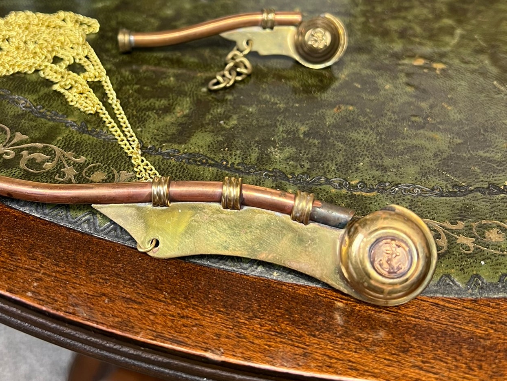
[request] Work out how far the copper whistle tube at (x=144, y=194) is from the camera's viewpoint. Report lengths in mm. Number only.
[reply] 245
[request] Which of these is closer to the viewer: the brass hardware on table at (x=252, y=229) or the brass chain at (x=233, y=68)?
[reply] brass hardware on table
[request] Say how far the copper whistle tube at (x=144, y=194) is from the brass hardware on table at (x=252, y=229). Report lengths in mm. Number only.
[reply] 32
